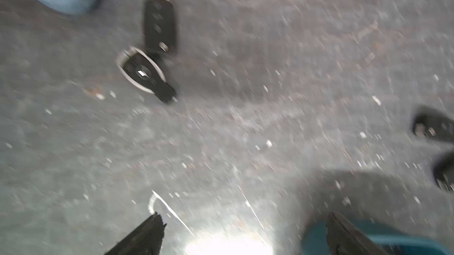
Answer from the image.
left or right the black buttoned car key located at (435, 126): Right
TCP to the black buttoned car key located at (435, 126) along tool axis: 14.9 centimetres
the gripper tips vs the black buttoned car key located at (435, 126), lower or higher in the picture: Lower
